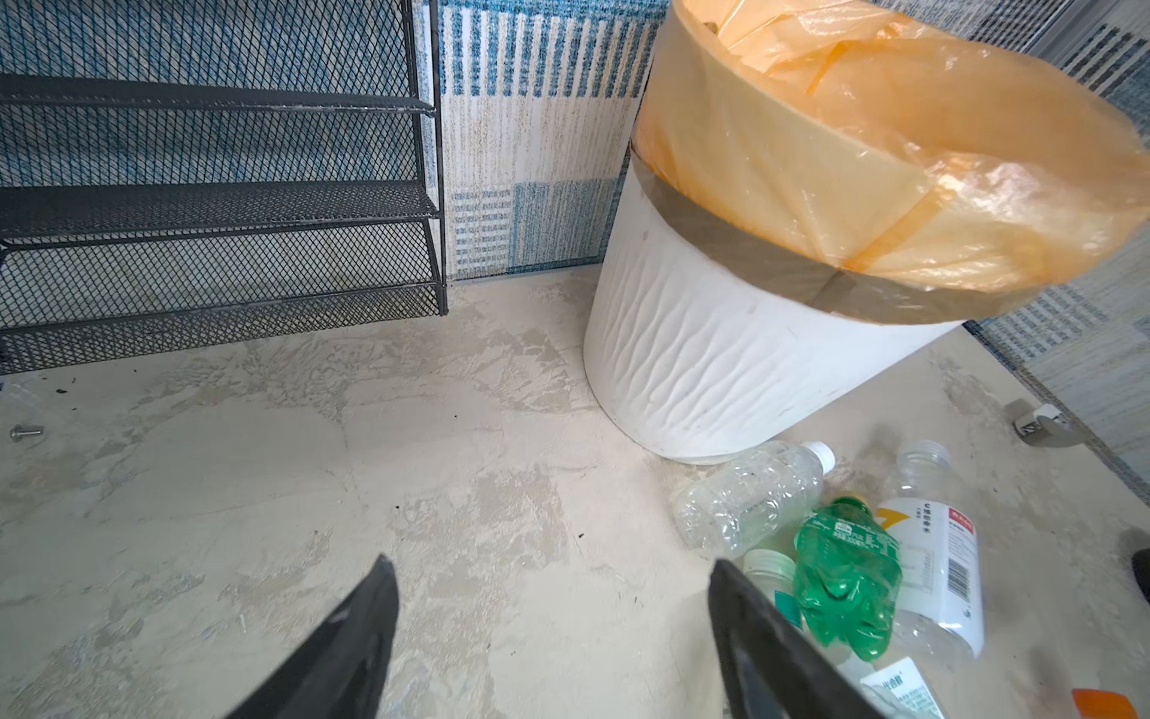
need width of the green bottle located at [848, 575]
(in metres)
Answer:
0.077 metres
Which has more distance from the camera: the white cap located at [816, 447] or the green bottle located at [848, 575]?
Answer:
the white cap
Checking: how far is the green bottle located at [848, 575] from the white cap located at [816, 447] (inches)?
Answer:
5.0 inches
